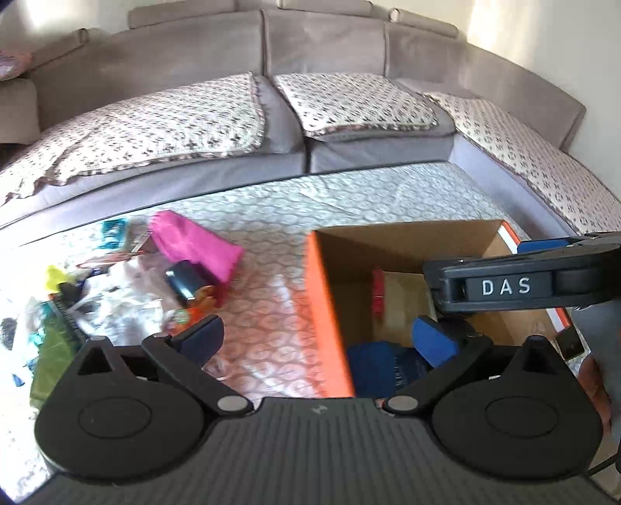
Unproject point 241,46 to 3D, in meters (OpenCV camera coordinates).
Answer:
(-0.383, -0.995, 1.124)

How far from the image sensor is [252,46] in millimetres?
1145

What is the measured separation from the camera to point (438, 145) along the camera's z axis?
44.71 inches

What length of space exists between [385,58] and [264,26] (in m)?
0.729

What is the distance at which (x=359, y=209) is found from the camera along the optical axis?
1.612 feet

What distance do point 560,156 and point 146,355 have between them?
163.6cm

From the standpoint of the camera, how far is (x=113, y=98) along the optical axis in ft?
3.288

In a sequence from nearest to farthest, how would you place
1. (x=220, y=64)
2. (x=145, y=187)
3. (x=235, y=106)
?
1. (x=145, y=187)
2. (x=235, y=106)
3. (x=220, y=64)

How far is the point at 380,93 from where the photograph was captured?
43.76 inches

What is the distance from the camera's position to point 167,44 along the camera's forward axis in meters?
0.969

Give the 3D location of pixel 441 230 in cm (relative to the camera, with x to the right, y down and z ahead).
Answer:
(15.4, -2.5, 34.5)

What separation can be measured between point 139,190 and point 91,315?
0.649 meters

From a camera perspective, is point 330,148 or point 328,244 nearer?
point 328,244

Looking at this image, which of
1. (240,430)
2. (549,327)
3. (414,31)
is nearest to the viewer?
(240,430)

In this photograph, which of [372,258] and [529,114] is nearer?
[372,258]

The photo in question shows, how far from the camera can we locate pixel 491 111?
1247 mm

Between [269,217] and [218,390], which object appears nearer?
[218,390]

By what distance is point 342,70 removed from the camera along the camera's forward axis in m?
1.395

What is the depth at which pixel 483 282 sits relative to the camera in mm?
115

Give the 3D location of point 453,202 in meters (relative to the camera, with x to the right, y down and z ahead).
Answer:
(0.267, -0.097, 0.537)

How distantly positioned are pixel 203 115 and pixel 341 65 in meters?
0.949

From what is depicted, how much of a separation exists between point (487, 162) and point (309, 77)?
0.890 m

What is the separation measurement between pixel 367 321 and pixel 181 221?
0.892 ft
